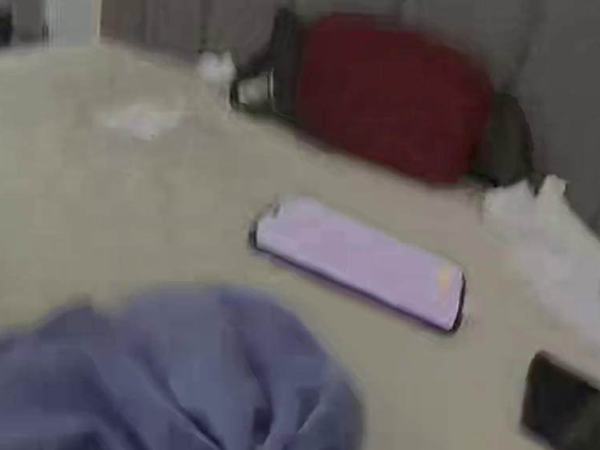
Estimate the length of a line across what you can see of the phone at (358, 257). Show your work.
True size ≈ 15.7 cm
Edges: (260, 214), (464, 305)
Size in pixels = √((464 - 260)² + (305 - 214)²) = 223 px
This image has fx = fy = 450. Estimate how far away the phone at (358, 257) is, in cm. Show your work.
Depth = focal length · true size / size in pixels = 450 · 15.7 / 223 = 31.7 cm
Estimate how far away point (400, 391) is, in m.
0.23
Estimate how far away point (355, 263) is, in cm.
29.9
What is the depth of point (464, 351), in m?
0.26
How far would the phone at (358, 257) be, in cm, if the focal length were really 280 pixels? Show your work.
Depth = focal length · true size / size in pixels = 280 · 15.7 / 223 = 19.7 cm
